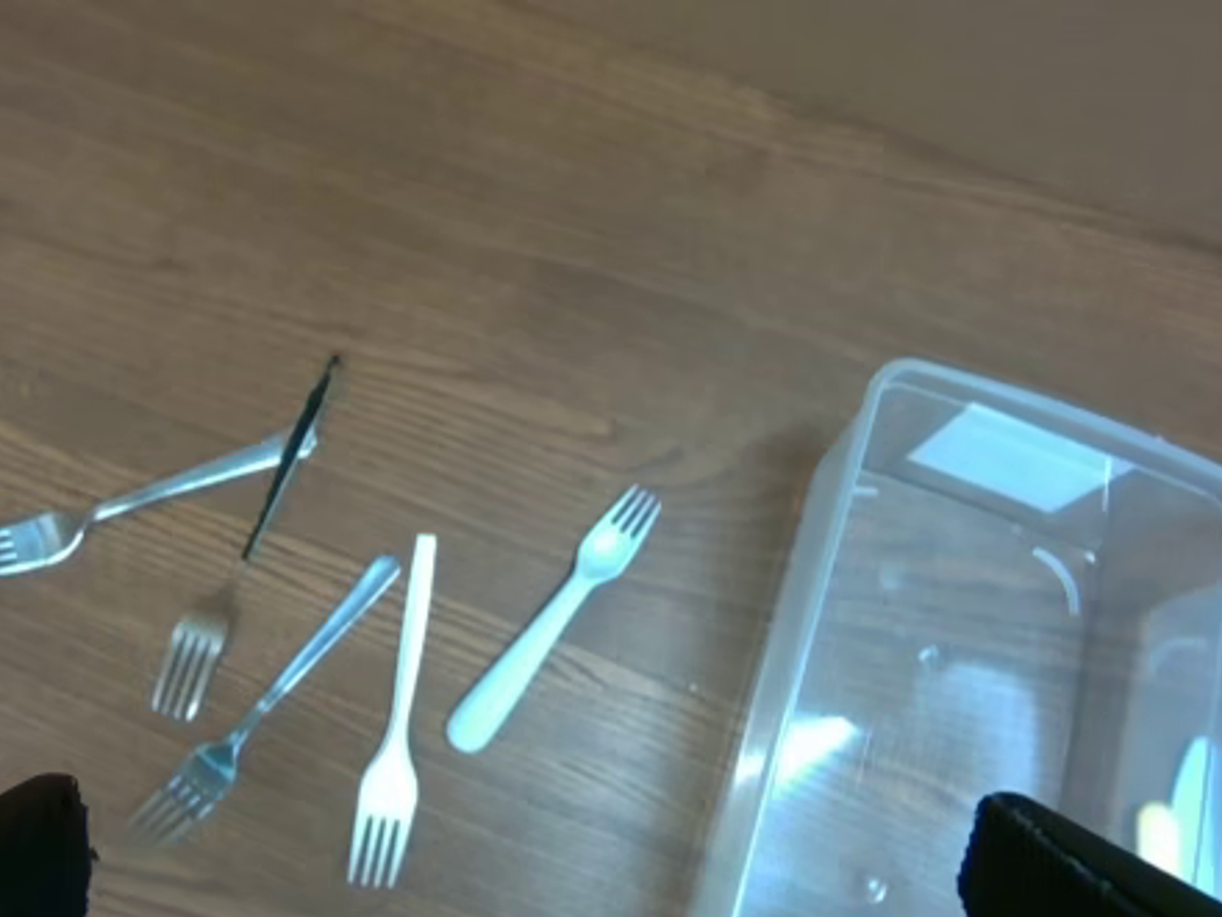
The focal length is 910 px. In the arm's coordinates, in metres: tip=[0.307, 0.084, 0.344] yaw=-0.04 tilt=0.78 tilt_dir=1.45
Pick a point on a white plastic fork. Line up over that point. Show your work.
White plastic fork: at (390, 782)
Where the gripper would land: (464, 806)
Gap right in the picture: about -0.036 m
Gap up in the picture: about 0.011 m
Picture right, in the arm's axes = (cos(yaw), sin(yaw)) = (cos(-0.04), sin(-0.04)) = (0.999, -0.040)
Picture up, in the arm's axes = (-sin(yaw), cos(yaw)) = (0.040, 0.999)
Move = gap right * picture right + gap up * picture up = -0.036 * (0.999, -0.040) + 0.011 * (0.040, 0.999) = (-0.036, 0.012) m
Target = tip + move = (0.307, 0.084) + (-0.036, 0.012) = (0.271, 0.096) m
Distance to move = sqrt((-0.036)^2 + 0.012^2) = 0.038 m
Lined up already (within 0.02 m)? 0.038 >= 0.02, so no
